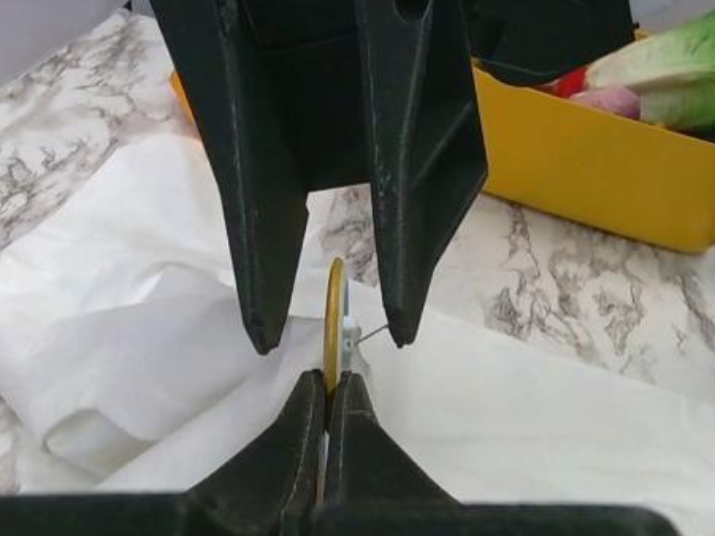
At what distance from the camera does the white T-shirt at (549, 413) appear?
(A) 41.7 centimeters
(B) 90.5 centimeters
A
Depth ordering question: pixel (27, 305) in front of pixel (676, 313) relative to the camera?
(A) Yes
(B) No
A
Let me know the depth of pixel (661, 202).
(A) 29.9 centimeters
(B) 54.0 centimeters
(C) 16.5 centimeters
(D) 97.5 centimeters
B
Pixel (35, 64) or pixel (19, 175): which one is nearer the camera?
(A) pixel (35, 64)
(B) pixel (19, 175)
B
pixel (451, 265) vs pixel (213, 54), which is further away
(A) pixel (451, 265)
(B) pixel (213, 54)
A
